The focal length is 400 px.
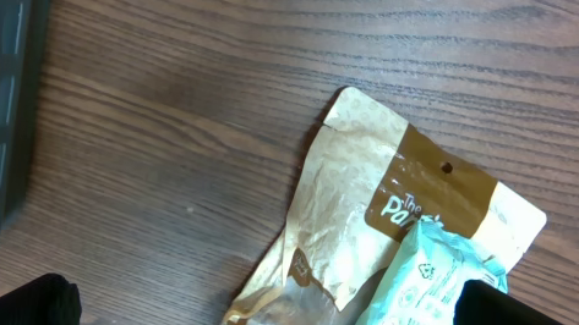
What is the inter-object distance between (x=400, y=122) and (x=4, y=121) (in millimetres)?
216

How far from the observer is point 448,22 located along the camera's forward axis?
0.769 feet

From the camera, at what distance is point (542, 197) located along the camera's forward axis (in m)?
0.259

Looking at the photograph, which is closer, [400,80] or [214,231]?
[400,80]

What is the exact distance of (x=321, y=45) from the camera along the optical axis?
0.235 metres

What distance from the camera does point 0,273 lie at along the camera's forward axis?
26.8 cm

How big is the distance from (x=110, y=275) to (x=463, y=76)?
0.263 m

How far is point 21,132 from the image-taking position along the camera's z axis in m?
0.230

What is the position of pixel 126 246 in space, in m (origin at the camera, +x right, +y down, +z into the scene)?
(-0.111, 0.057, 0.263)

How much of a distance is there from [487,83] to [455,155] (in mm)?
46

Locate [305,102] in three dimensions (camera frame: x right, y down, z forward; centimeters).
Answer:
(0.9, -3.7, 24.3)

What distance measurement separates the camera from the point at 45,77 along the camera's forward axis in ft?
0.775

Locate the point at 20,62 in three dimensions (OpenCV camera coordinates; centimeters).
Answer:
(-13.9, -5.2, 19.4)

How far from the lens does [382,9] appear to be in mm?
232

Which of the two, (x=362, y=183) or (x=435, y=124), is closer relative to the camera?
(x=362, y=183)

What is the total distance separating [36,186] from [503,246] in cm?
30.3

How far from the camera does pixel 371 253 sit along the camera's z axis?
22.4cm

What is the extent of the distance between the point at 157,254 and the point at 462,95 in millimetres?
219

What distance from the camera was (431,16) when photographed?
23.3 cm

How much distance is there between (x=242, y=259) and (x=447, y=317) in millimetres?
127
